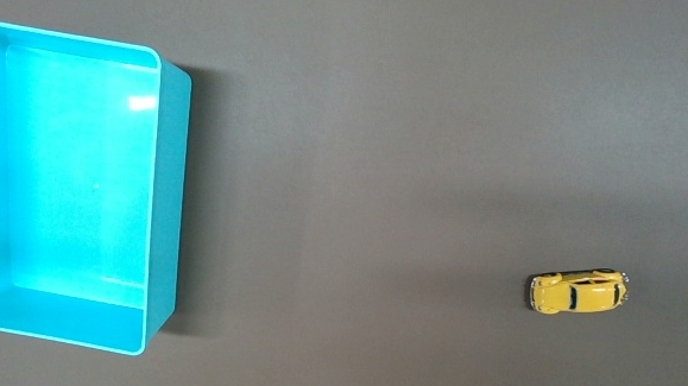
what depth is the turquoise bin located at (77,118) at
Roughly is fine. Spell it out. Fifty-five centimetres.
Before I do anything, I need to know how wide the yellow beetle car located at (579,290) is. Roughly is fine. Spell it out. Five centimetres.
Longest visible extent of the yellow beetle car located at (579,290)? Roughly is fine. Spell it out. Eleven centimetres.
